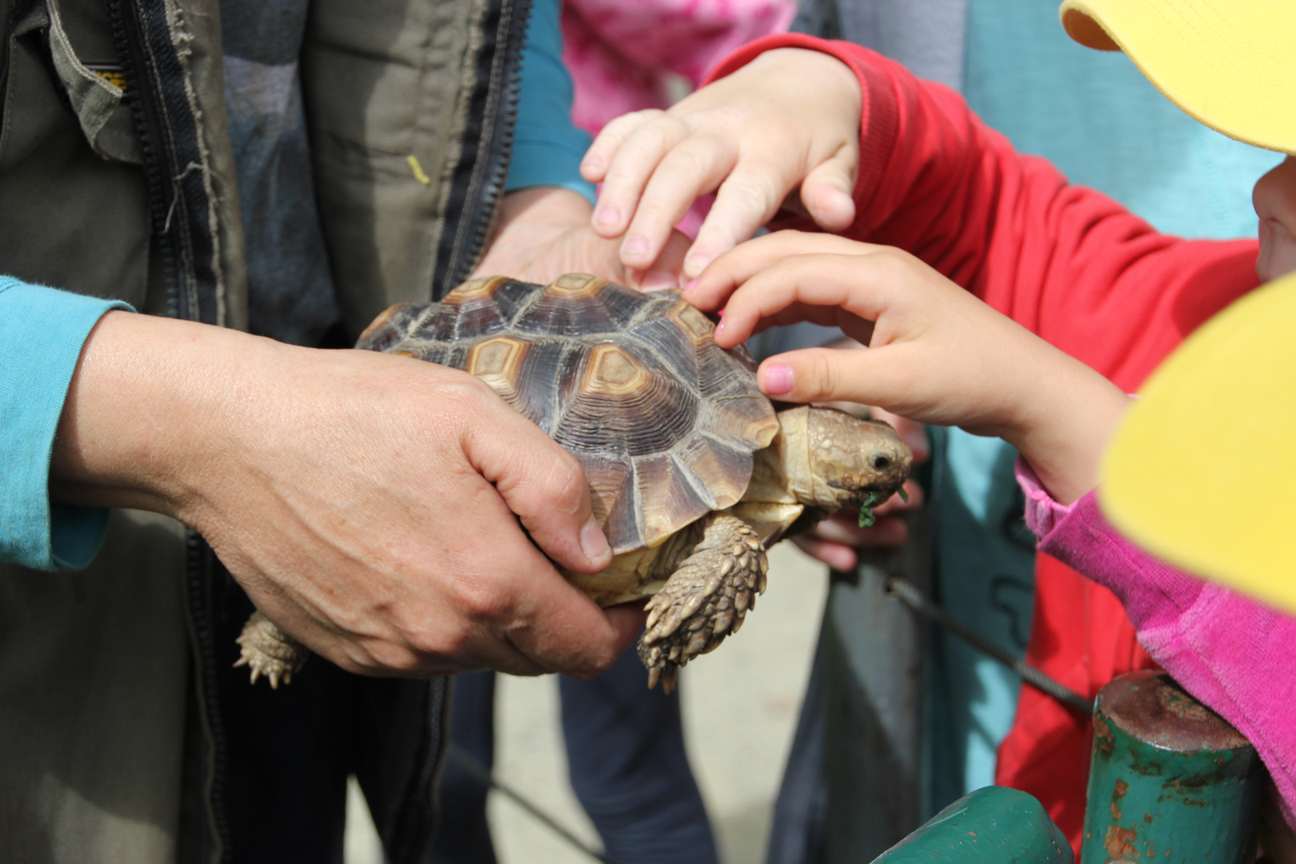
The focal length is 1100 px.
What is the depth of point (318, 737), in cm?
50.6
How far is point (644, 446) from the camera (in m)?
0.39
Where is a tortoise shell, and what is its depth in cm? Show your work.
Position in the image: (606, 390)
Edges: (403, 305), (750, 468)
Size in the image = √((750 − 403)² + (468 − 305)²) = 383 px
Physical size ≈ 14.0 cm
Distance from the camera = focal length × physical size / size in the image = 1100 × 14.0 / 383 = 40.2 cm
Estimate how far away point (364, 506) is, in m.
0.34
